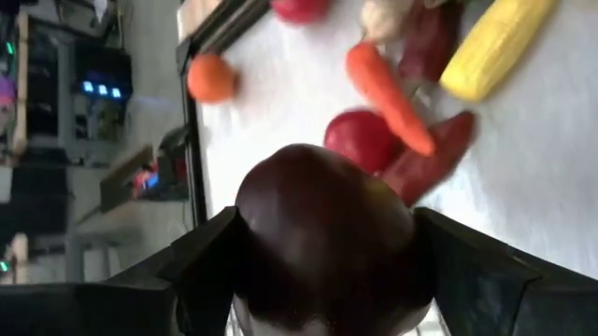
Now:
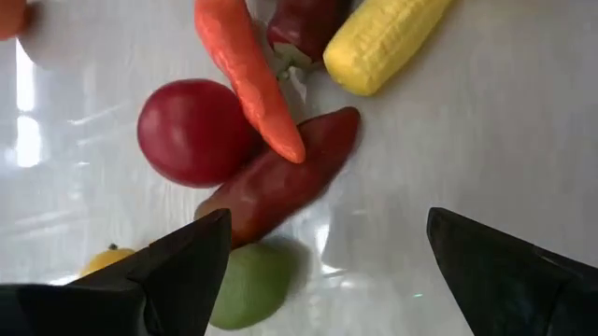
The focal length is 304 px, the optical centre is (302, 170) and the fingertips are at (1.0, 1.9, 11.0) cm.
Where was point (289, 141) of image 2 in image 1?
[421, 142]
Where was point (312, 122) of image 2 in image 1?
[437, 126]
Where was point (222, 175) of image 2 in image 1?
[378, 168]
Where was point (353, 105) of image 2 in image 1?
[468, 109]
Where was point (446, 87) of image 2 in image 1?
[547, 84]
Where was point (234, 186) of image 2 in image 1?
[387, 174]
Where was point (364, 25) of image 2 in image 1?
[468, 57]
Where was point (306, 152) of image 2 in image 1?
[434, 148]
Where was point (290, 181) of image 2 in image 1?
[425, 168]
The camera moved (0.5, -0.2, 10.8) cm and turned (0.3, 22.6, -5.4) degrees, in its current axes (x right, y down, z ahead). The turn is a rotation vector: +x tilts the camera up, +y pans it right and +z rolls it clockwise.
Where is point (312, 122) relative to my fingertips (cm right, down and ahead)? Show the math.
Match in image 1: (437, 126)
Lens distortion: small
Corrected for the turn = (437, 126) rotated by (-0.3, -22.6, 5.4) degrees = (312, 138)
Shift in y = 138 - 122 = 16 px
Pixels from centre = 138 - 170 = -32 px
Depth = (focal length * move down - pixels from centre * move ahead) / shift = (304 * (-0.2) - (-32) * 10.8) / 16 = (-60.8 - (-345.6)) / 16 = 284.8 / 16 = 17.8 cm
Right of the camera = (x - centre x) * depth / focal length = (312 - 302) * 17.8 / 304 = 0.6 cm
Down from the camera = (y - centre y) * depth / focal length = (122 - 170) * 17.8 / 304 = -2.8 cm
From the fingertips = (right, down, depth) - fingertips = (0.6, -2.8, 17.8) - (1.0, 1.9, 11.0) = (-0.4, -4.7, 6.8) cm
Would the fingertips close on that exact spot? no
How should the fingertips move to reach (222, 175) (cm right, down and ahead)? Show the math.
Match in image 1: (378, 168)
Lens distortion: small
Corrected for the turn = (378, 168) rotated by (-0.3, -22.6, 5.4) degrees = (256, 171)
Shift in x = 256 - 222 = 34 px
Pixels from centre = 256 - 302 = -46 px
Depth = (focal length * move right - pixels from centre * move ahead) / shift = (304 * 0.5 - (-46) * 10.8) / 34 = (152 - (-496.8)) / 34 = 648.8 / 34 = 19.1 cm
Right of the camera = (x - centre x) * depth / focal length = (222 - 302) * 19.1 / 304 = -5.0 cm
Down from the camera = (y - centre y) * depth / focal length = (175 - 170) * 19.1 / 304 = 0.3 cm
From the fingertips = (right, down, depth) - fingertips = (-5.0, 0.3, 19.1) - (1.0, 1.9, 11.0) = (-6.0, -1.6, 8.1) cm
Would the fingertips close on that exact spot? no
